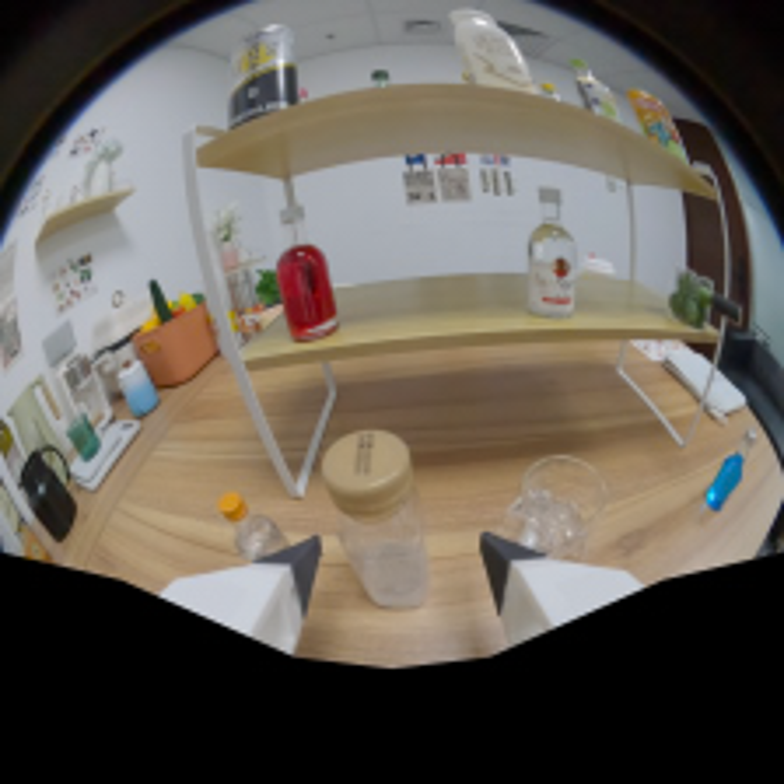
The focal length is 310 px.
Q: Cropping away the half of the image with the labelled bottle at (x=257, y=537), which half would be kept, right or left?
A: right
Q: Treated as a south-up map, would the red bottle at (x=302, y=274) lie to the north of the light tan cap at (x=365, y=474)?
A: no
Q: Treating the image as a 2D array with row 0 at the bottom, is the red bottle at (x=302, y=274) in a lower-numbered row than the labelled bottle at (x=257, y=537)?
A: no
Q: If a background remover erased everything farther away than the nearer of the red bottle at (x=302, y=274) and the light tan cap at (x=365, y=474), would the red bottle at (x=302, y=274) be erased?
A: yes
